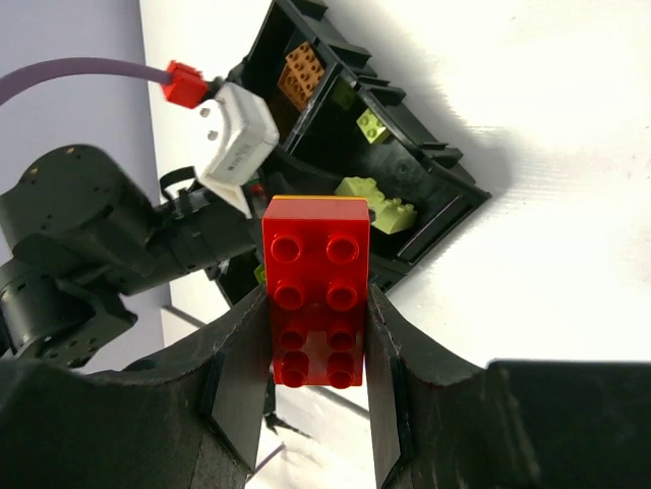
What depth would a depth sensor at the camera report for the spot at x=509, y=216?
About 36.5 centimetres
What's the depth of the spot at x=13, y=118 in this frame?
About 66.5 centimetres
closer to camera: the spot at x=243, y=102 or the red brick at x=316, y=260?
The red brick at x=316, y=260
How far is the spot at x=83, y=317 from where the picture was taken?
About 25.4 centimetres
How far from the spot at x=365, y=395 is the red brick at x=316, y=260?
About 45.4 centimetres
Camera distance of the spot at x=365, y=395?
About 53.2 centimetres
